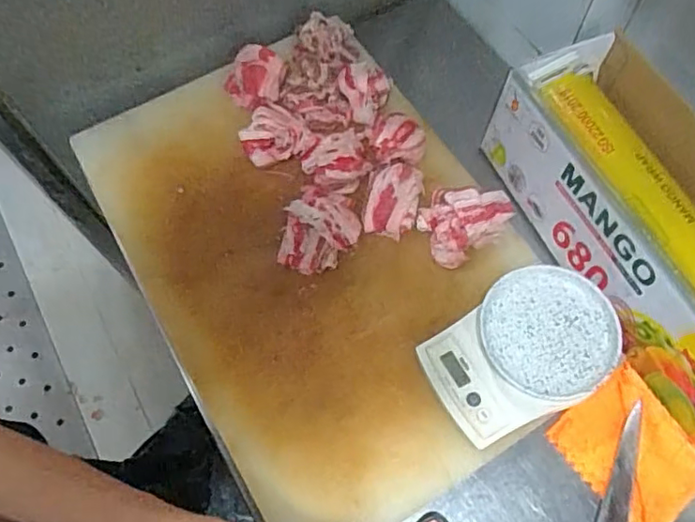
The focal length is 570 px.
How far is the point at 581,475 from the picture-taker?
22.31 inches

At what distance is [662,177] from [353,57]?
403mm

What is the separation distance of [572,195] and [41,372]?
1.388 meters

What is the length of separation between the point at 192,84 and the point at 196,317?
12.71 inches

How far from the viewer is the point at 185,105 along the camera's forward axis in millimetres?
745

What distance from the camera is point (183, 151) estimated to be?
2.386 feet

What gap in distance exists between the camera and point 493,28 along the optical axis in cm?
76.9

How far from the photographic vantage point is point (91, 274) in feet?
5.196

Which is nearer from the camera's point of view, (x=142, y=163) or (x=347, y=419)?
(x=347, y=419)

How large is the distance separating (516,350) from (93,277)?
1333 mm

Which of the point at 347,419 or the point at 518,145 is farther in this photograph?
the point at 518,145

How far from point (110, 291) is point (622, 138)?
4.454 feet

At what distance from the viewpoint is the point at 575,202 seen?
0.593m

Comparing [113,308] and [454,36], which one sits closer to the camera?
[454,36]

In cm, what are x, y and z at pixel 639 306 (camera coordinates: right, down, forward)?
(28.9, 4.5, 55.8)

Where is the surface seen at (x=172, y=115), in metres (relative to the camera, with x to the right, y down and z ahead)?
(-0.225, -0.186, 0.746)

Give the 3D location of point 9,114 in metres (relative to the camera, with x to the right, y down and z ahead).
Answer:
(-0.412, -0.179, 0.717)

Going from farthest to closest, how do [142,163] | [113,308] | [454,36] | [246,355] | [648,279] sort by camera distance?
1. [113,308]
2. [454,36]
3. [142,163]
4. [246,355]
5. [648,279]

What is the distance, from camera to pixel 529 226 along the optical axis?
2.222 ft

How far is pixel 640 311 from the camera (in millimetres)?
558

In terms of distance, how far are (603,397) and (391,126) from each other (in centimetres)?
38.4

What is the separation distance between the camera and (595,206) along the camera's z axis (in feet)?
1.855

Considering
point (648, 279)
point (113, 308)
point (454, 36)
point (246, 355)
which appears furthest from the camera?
point (113, 308)
